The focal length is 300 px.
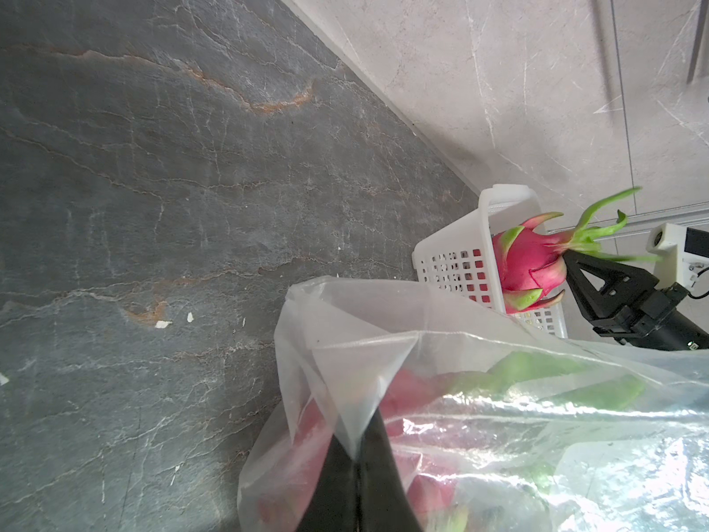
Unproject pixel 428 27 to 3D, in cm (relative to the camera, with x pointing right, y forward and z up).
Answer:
(8.1, 31.1, 24.2)

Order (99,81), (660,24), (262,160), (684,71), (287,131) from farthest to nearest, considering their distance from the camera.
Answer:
(684,71), (660,24), (287,131), (262,160), (99,81)

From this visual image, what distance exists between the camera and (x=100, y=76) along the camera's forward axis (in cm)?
16.3

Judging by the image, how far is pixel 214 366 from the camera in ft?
0.616

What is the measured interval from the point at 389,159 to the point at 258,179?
0.185 meters

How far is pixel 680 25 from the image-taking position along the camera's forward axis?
0.965 feet

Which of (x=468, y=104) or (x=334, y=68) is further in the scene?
(x=468, y=104)

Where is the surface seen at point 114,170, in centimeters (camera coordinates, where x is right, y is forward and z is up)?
(-13.1, 16.3, 4.9)

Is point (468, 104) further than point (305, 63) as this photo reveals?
Yes

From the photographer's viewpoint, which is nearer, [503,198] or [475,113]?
[503,198]

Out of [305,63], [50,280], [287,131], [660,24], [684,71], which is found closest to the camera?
[50,280]

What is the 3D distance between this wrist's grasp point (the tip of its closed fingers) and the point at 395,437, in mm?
19

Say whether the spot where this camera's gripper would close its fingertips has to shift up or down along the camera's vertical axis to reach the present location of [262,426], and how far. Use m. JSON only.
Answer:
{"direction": "down", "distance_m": 0.054}

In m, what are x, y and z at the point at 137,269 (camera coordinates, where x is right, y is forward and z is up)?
(-0.119, 0.165, -0.001)

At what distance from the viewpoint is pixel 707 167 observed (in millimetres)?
511

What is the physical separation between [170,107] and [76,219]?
84mm

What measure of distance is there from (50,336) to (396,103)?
416mm

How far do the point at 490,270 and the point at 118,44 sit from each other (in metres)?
0.300

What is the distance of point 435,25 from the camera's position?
308 mm

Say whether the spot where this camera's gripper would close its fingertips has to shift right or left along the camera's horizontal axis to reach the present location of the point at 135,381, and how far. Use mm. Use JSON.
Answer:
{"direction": "left", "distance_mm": 116}

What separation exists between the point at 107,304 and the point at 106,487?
81 millimetres

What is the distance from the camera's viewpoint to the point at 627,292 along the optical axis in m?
0.318

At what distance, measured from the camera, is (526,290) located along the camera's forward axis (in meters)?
0.356

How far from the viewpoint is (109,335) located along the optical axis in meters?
0.154

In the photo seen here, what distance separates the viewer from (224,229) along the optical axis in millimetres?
203

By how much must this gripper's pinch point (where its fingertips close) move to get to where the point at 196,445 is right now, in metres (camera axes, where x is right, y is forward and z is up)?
(-0.092, 0.079, -0.049)

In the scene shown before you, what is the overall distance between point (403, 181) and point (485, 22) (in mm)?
174
